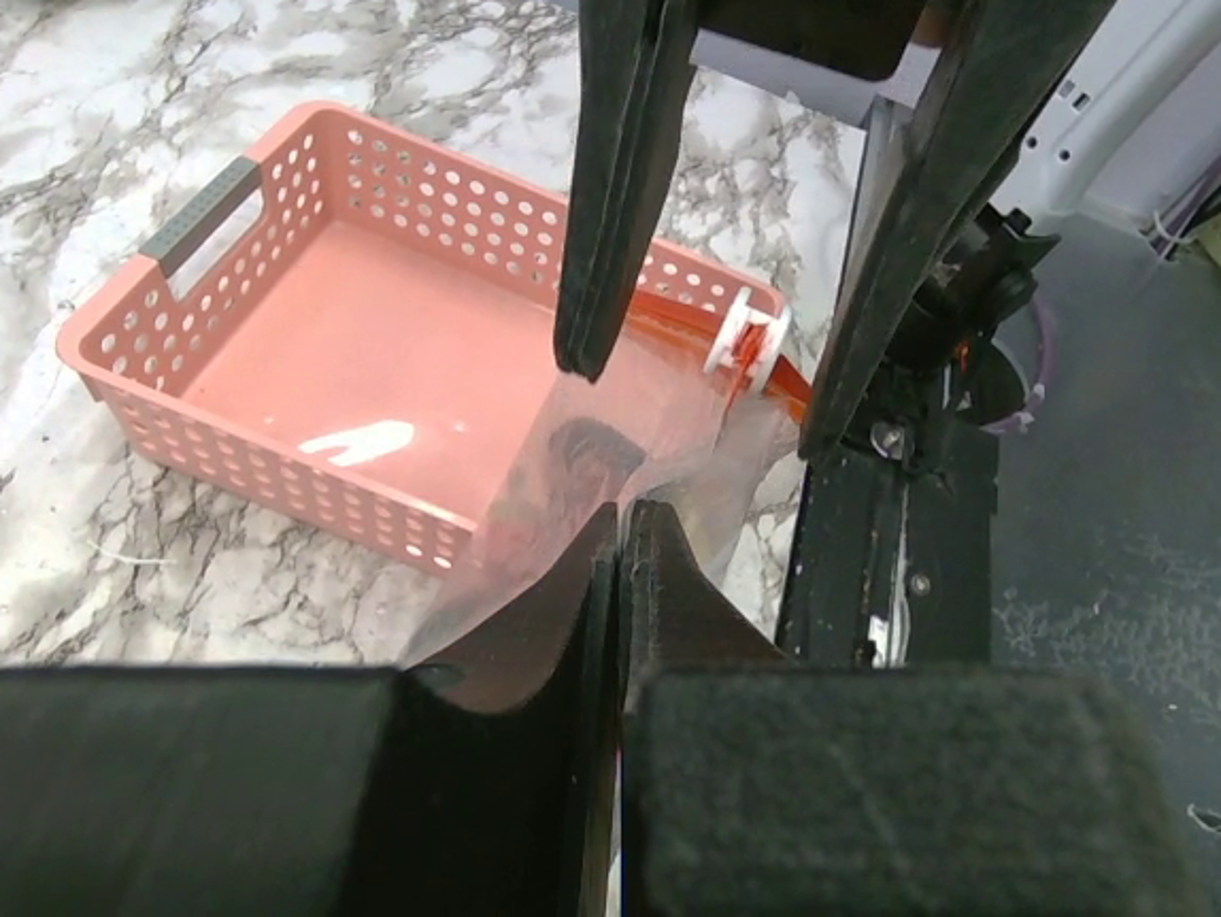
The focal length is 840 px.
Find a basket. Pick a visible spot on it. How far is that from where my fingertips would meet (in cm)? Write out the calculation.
Where the fingertips would meet: pixel (630, 521), depth: about 14.9 cm
Basket: pixel (349, 373), depth: about 45.8 cm
Forward = object depth - fingertip depth = 45.8 - 14.9 = 30.9 cm
Right of the fingertips: about -17.0 cm
Down from the fingertips: about -4.3 cm
Total distance = sqrt(forward^2 + right^2 + down^2) = sqrt(30.9^2 + (-17.0)^2 + (-4.3)^2) = 35.5 cm
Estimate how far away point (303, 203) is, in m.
0.473
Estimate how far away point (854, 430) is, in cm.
53.1
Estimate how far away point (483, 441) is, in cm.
45.7
